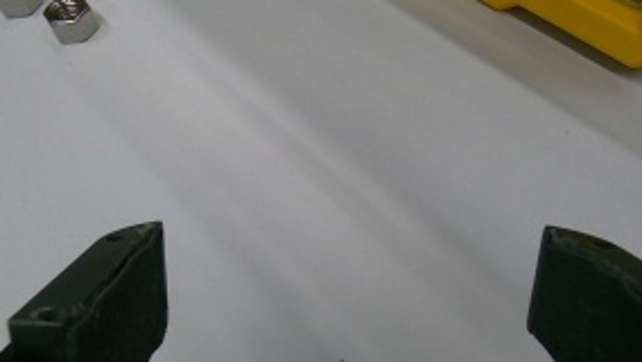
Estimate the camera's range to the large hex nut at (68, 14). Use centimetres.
Roughly 24.4 cm.
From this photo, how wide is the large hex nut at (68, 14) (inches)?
Maybe 0.8 in.
